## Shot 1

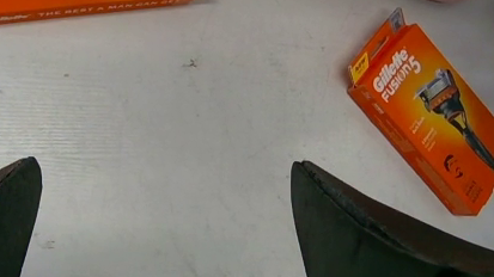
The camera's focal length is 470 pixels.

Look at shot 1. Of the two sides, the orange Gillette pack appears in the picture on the right.
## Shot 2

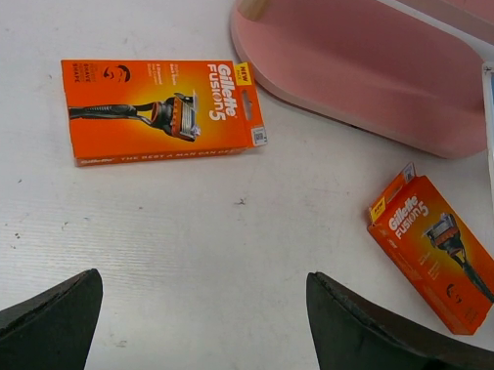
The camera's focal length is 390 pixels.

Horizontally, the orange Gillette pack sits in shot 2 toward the right.
